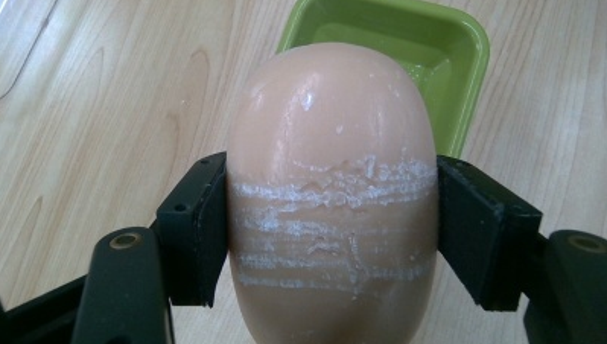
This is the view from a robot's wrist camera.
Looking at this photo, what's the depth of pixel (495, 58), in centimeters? 17.9
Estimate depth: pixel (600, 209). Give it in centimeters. 16.5
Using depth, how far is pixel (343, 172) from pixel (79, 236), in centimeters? 18.7
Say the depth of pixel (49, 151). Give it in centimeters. 20.0
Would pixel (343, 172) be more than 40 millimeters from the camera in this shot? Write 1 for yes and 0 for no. 1
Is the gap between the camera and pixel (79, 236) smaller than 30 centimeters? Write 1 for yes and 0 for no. 1
